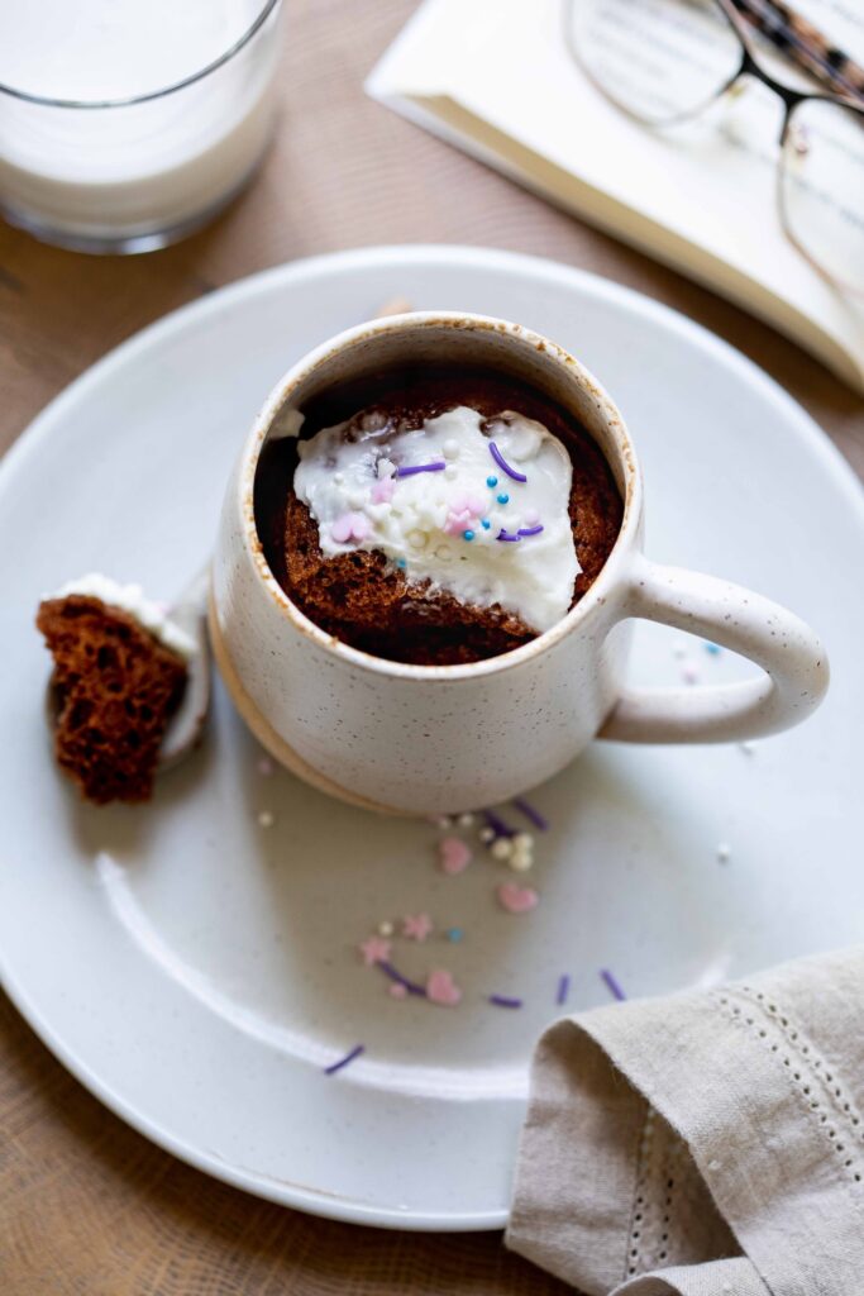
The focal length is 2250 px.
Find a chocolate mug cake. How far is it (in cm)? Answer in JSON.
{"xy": [434, 514], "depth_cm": 43.7}
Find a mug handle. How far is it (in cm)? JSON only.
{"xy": [728, 632], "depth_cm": 43.2}
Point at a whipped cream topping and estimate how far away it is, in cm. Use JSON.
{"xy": [452, 504], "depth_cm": 43.6}
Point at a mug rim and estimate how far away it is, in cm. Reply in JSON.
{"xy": [464, 323], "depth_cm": 45.2}
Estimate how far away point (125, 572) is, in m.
0.520
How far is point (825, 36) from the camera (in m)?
0.576
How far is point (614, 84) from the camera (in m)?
0.567
